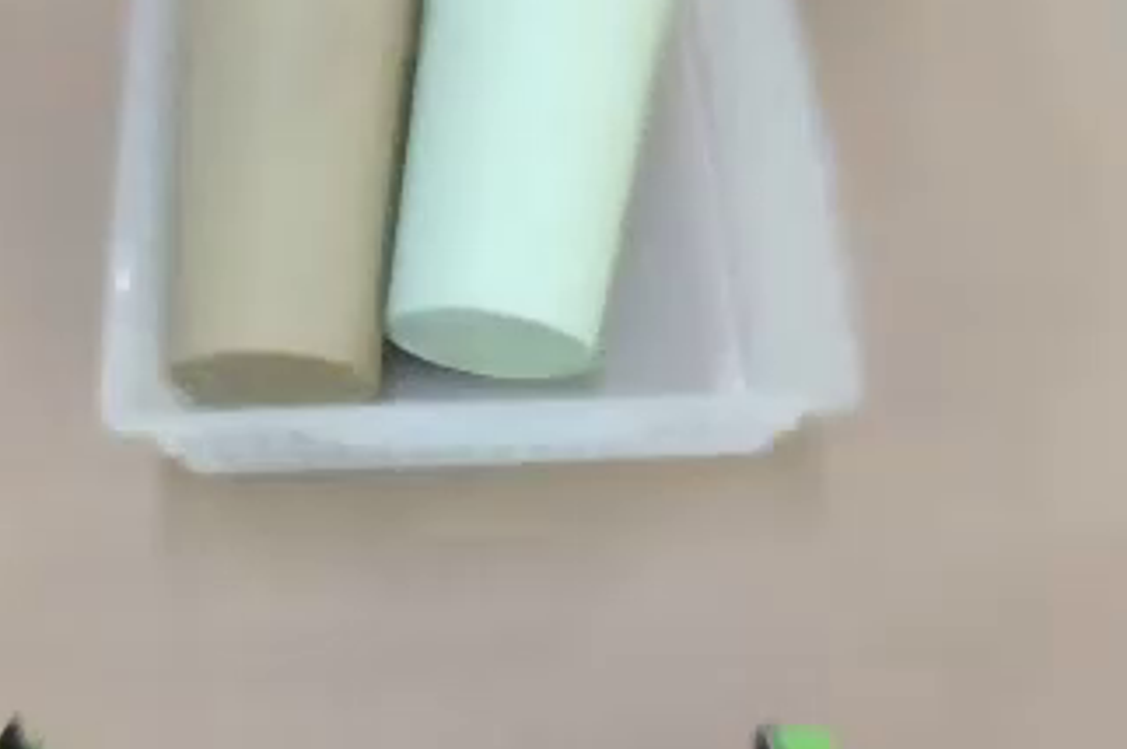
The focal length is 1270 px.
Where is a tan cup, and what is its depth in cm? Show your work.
Position in the image: (285, 141)
Edges: (178, 145), (398, 152)
Span in pixels = √((398 - 178)² + (152 - 145)²) = 220 px
Actual span ≈ 6.7 cm
Distance = focal length · actual span / span in pixels = 1270 · 6.7 / 220 = 38.7 cm
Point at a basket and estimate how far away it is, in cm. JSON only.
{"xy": [470, 432], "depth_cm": 35.2}
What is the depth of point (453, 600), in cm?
39.2
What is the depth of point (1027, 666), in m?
0.368
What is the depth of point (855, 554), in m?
0.388
